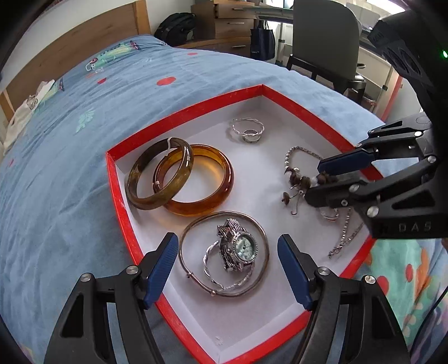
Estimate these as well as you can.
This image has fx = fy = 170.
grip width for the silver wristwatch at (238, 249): 26 millimetres
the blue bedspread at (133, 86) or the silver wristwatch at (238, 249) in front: The silver wristwatch
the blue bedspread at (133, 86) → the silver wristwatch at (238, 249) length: 425 millimetres
